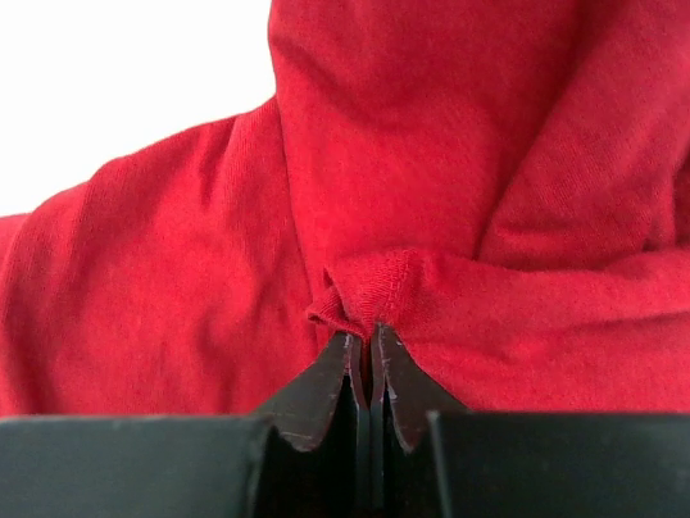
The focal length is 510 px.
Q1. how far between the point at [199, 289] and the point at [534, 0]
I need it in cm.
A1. 13.0

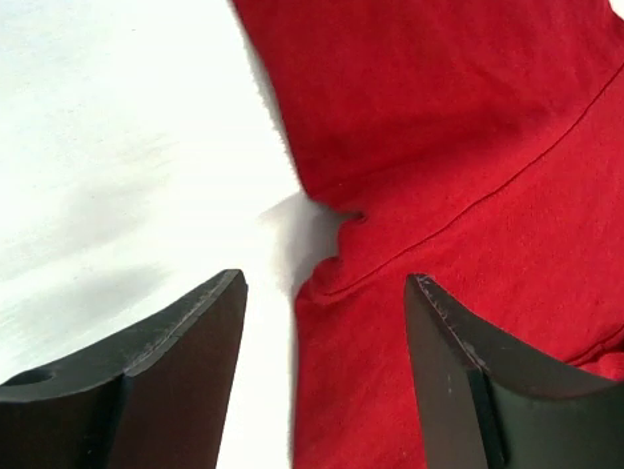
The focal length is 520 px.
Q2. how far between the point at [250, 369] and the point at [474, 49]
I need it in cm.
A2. 15.7

